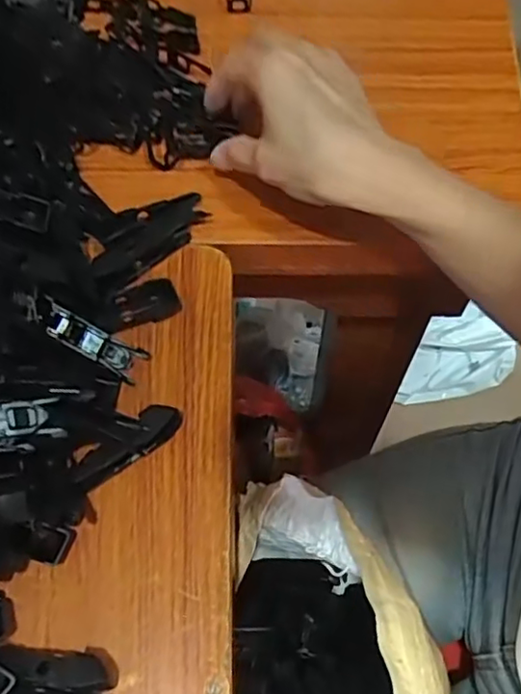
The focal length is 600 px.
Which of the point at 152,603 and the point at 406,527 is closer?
the point at 152,603

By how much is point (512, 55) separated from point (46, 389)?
391mm

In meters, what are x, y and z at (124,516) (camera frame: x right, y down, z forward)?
(-0.071, 0.092, 0.311)

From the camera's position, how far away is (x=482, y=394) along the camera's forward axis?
0.96 metres

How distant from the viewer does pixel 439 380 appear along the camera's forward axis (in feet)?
3.18

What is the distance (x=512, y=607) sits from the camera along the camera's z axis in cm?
35.3

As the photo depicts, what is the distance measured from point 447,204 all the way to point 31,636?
305 mm

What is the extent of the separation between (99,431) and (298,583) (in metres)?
0.18

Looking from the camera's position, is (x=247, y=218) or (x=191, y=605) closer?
(x=191, y=605)

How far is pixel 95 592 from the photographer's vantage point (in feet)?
0.96

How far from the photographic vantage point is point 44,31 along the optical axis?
413 millimetres

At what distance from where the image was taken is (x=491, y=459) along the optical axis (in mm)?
424

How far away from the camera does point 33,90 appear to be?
408mm

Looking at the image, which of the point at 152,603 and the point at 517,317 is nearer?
the point at 152,603

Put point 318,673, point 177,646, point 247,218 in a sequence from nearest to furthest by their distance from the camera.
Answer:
point 177,646
point 318,673
point 247,218

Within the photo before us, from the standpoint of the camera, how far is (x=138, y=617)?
0.933 ft

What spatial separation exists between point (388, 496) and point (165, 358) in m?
0.19

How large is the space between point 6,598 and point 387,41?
0.44 metres

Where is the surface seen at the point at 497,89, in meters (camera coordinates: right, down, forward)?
(0.164, -0.166, 0.453)

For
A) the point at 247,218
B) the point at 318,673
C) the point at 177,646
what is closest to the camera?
the point at 177,646

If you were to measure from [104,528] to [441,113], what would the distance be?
35.1cm

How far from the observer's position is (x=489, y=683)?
0.36 meters

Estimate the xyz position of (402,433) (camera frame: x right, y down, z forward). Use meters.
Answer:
(0.237, 0.152, 0.980)
